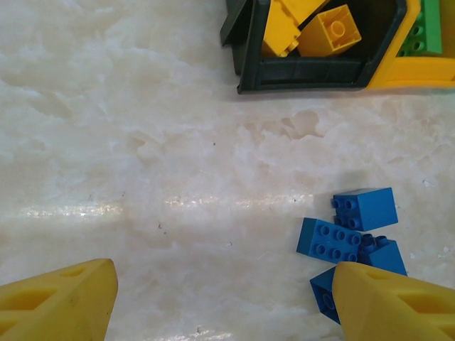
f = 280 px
**Which sideways error, right or left from the camera's view, does the gripper have when the blue brick @ (x=364, y=209) is the reference?**
left

**Looking at a transparency of this image from its reverse side, is the green lego @ (x=422, y=42) to the right or left?**
left

**Sideways bump of the blue brick @ (x=364, y=209) with the gripper: leading edge is right or left, camera view?**
right

